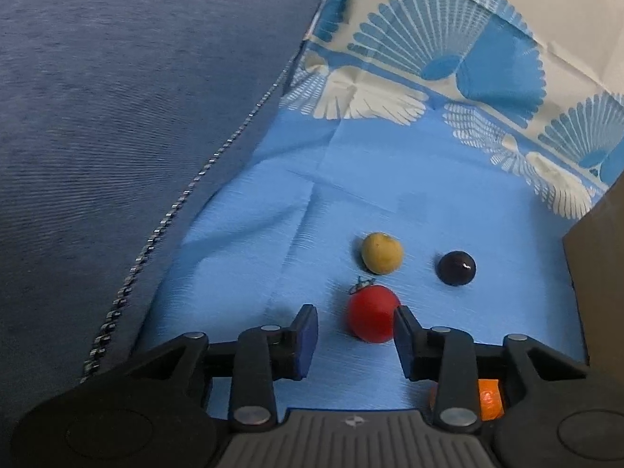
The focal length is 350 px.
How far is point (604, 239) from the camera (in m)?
0.282
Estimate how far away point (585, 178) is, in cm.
48.6
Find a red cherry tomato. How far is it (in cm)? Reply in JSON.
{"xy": [372, 313], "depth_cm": 18.1}
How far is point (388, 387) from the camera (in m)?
0.177
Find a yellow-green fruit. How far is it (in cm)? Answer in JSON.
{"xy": [381, 252], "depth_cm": 21.8}
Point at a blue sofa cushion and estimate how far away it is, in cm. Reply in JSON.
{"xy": [107, 78], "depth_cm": 7.9}
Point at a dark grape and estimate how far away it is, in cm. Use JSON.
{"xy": [456, 268], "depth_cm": 23.9}
